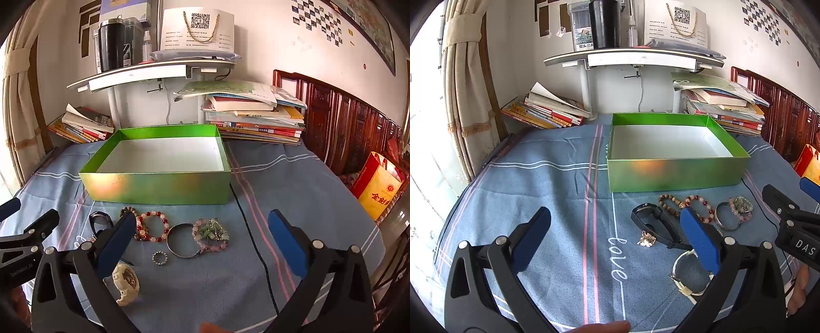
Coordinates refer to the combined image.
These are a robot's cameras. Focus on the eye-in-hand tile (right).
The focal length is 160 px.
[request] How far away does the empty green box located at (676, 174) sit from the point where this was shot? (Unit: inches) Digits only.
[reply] 9.7
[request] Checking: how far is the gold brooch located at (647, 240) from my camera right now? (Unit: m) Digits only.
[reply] 0.190
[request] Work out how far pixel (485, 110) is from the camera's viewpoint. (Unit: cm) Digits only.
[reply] 32.2
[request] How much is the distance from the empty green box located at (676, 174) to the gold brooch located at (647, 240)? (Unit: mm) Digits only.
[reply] 116
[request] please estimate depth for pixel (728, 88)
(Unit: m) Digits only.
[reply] 0.321
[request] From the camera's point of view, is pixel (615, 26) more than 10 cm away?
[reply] Yes
